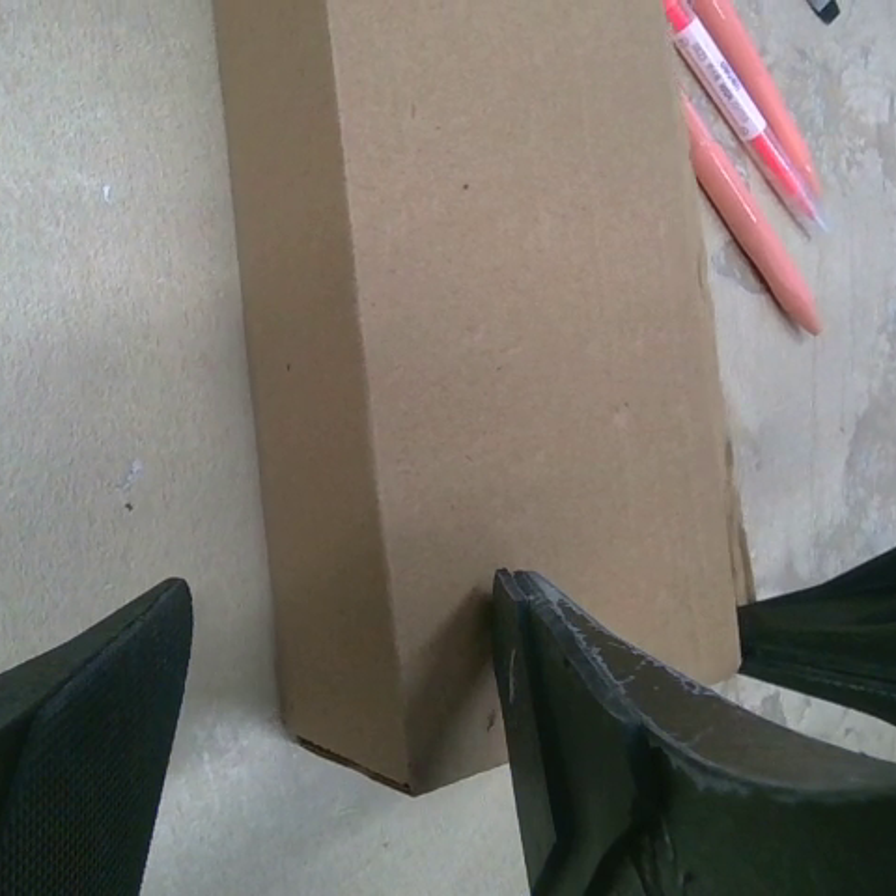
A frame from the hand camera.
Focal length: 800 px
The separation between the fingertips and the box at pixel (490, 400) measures 43 millimeters.
